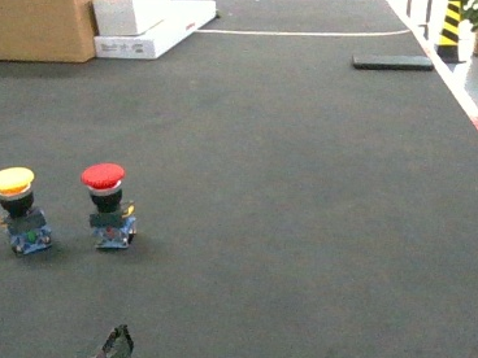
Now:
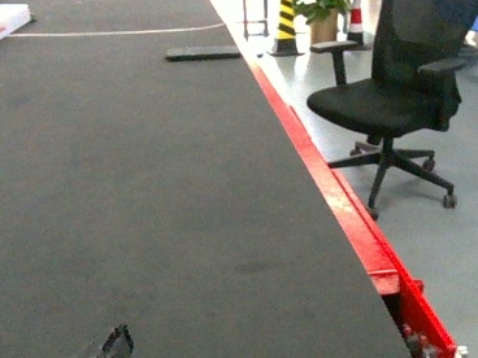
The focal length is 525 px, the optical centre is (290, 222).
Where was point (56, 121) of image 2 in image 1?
[247, 127]
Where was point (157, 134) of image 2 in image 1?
[354, 153]
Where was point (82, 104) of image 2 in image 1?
[271, 110]
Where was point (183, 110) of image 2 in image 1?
[379, 128]
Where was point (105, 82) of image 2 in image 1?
[293, 87]
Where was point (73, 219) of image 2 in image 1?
[276, 249]
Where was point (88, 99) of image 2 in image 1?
[278, 105]
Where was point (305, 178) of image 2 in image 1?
out of view
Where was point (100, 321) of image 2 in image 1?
out of view
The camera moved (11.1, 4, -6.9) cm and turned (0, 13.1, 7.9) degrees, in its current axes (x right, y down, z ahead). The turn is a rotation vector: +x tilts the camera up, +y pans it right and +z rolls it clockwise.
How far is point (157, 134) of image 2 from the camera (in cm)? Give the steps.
Same point in image 1: (354, 153)
Lens distortion: small
Without the rotation = (354, 153) rotated by (0, -13.1, -7.9) degrees = (224, 153)
Shift in x = 224 - 157 = 67 px
Pixels from centre = 224 - 290 = -66 px
Depth = (focal length * move right - pixels from centre * move ahead) / shift = (525 * 11.1 - (-66) * (-6.9)) / 67 = (5827.5 - 455.4) / 67 = 5372.1 / 67 = 80.2 cm
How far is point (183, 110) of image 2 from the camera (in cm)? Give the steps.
Same point in image 1: (379, 128)
Lens distortion: small
Without the rotation = (379, 128) rotated by (0, -13.1, -7.9) degrees = (245, 126)
Shift in x = 245 - 183 = 62 px
Pixels from centre = 245 - 290 = -45 px
Depth = (focal length * move right - pixels from centre * move ahead) / shift = (525 * 11.1 - (-45) * (-6.9)) / 62 = (5827.5 - 310.5) / 62 = 5517 / 62 = 89.0 cm
